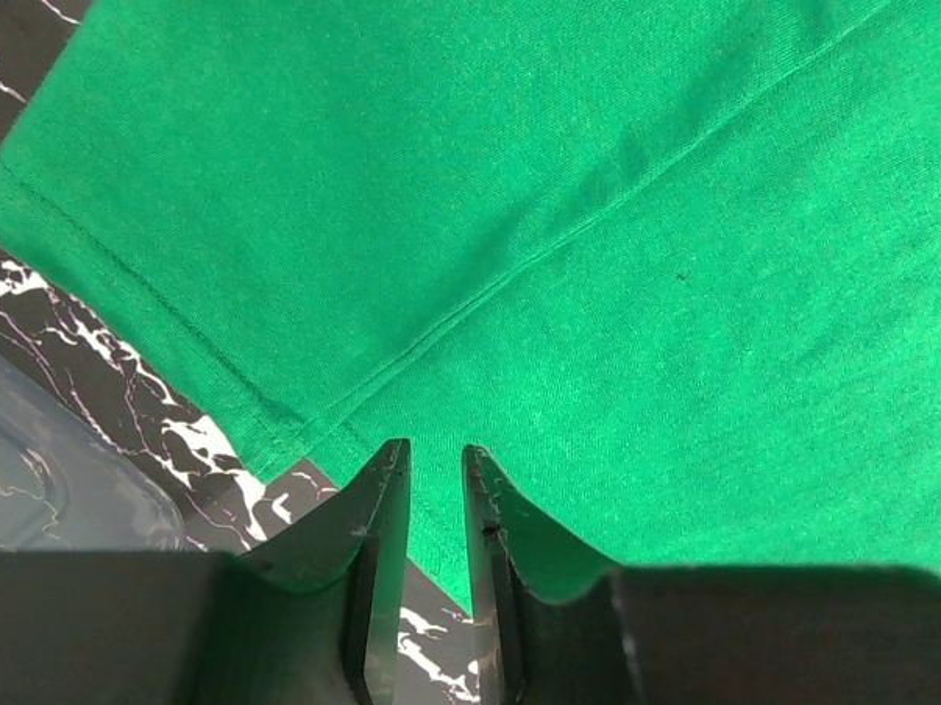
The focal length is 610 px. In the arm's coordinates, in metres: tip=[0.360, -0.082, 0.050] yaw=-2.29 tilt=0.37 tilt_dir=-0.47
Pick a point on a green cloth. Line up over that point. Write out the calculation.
Green cloth: at (617, 245)
Spot straight below the gripper: (449, 381)
Offset right in the picture ≈ 0.042 m
Offset up in the picture ≈ 0.045 m
Picture right, in the arm's axes = (cos(yaw), sin(yaw)) = (cos(-2.29), sin(-2.29)) = (-0.659, -0.752)
Picture up, in the arm's axes = (-sin(yaw), cos(yaw)) = (0.752, -0.659)
Move = offset right × picture right + offset up × picture up = 0.042 × (-0.659, -0.752) + 0.045 × (0.752, -0.659) = (0.006, -0.061) m
New position = tip + move = (0.360, -0.082) + (0.006, -0.061) = (0.366, -0.143) m
Distance to move = √(0.006² + (-0.061)²) = 0.061 m
Already lined up (within 0.02 m)? 0.061 ≥ 0.02, so no
